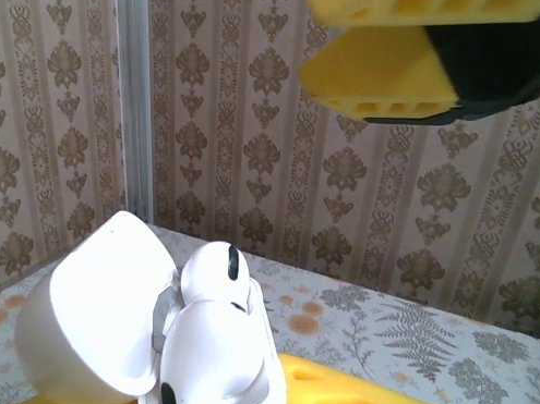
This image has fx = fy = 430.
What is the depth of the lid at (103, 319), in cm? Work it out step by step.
Actual span ≈ 2.0 cm
Edge pixels: (54, 270), (156, 371)
Span in pixels = √((156 - 54)² + (371 - 270)²) = 144 px
Distance = focal length · actual span / span in pixels = 430 · 2.0 / 144 = 6.0 cm
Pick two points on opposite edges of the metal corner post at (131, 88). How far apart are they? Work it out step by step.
Actual span ≈ 5.2 cm
Edge pixels: (121, 89), (150, 88)
Span in pixels = √((150 - 121)² + (89 - 88)²) = 29 px
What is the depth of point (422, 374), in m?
0.488
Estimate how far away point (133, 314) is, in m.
0.066
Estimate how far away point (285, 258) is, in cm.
77.7
